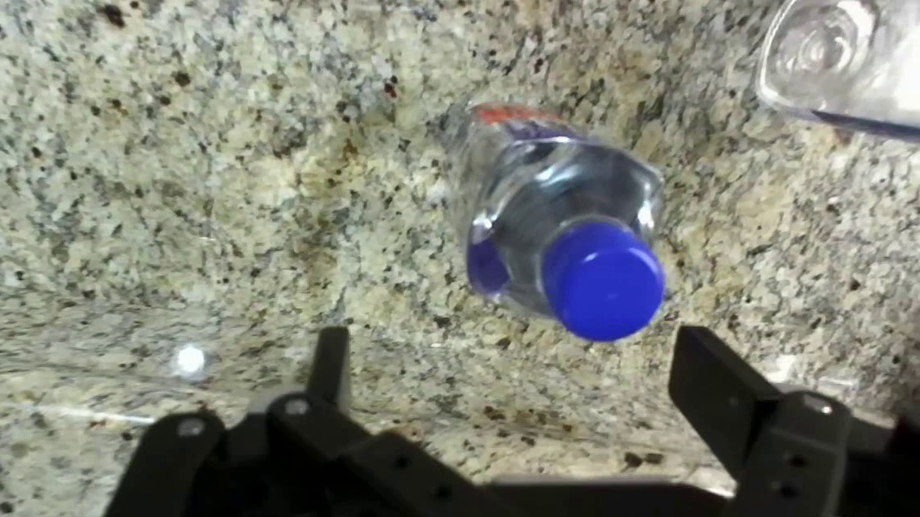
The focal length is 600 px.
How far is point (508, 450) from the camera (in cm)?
26.6
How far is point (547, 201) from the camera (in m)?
0.184
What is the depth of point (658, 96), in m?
0.309
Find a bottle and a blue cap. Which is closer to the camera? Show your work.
Bottle: at (553, 193), depth ≈ 18.5 cm
Blue cap: at (600, 266), depth ≈ 15.5 cm
Comparison: 15.5 < 18.5
Answer: blue cap
